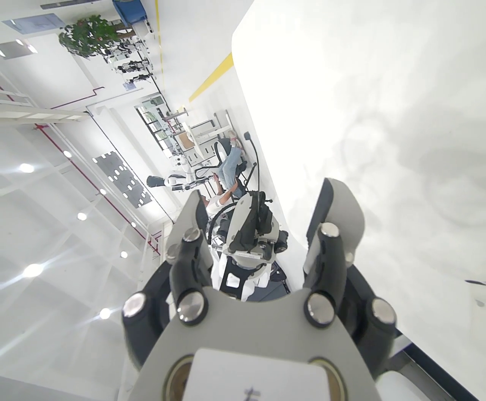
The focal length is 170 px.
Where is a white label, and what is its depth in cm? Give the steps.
Position in the image: (220, 375)
Edges: (189, 374), (326, 374)
Span in pixels = 326 − 189 = 137 px
True span ≈ 3.6 cm
Distance = focal length × true span ÷ span in pixels = 170 × 3.6 ÷ 137 = 4.5 cm
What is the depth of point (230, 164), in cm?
246.5
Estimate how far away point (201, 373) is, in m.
0.045
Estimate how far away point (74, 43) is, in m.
3.524
